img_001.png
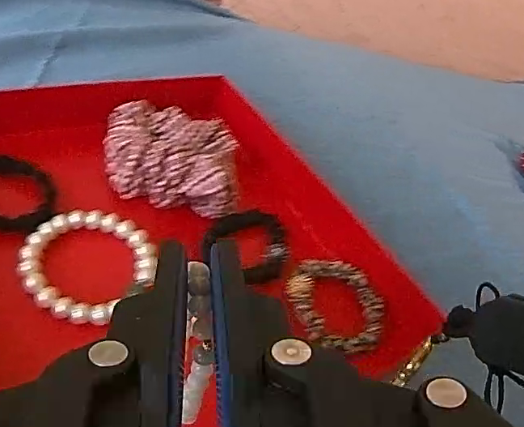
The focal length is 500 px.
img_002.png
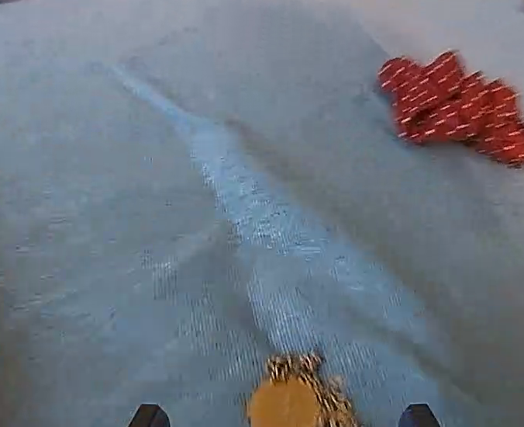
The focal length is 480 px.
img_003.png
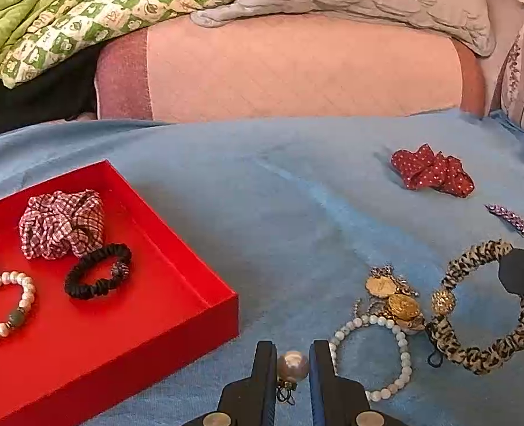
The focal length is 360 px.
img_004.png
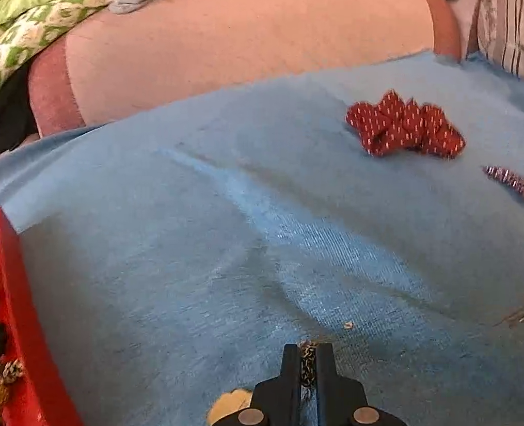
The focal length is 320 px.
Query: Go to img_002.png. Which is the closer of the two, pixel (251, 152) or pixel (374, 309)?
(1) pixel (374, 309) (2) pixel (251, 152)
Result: (1) pixel (374, 309)
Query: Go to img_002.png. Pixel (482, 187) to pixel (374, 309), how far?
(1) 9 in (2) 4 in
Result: (2) 4 in
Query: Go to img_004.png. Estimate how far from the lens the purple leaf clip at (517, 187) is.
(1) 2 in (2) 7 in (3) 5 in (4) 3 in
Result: (2) 7 in
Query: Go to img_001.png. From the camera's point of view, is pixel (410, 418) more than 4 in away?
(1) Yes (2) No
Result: (2) No
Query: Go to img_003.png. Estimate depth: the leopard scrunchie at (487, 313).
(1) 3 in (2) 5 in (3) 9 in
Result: (3) 9 in
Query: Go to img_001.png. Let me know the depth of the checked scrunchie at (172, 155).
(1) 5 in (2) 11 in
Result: (2) 11 in
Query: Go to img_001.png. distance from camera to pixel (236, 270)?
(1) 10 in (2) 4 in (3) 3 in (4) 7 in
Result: (2) 4 in
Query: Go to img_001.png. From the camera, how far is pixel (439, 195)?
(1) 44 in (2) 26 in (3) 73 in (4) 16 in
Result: (4) 16 in
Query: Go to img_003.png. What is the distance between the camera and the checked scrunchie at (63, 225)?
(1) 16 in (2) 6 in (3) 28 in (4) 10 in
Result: (4) 10 in
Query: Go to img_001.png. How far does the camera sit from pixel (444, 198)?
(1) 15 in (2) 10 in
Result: (1) 15 in
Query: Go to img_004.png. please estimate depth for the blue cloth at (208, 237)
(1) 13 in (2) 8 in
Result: (2) 8 in
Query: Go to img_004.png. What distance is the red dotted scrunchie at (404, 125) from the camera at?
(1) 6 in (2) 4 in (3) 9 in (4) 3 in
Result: (3) 9 in
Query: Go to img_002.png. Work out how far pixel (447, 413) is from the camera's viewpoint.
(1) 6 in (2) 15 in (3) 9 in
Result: (1) 6 in
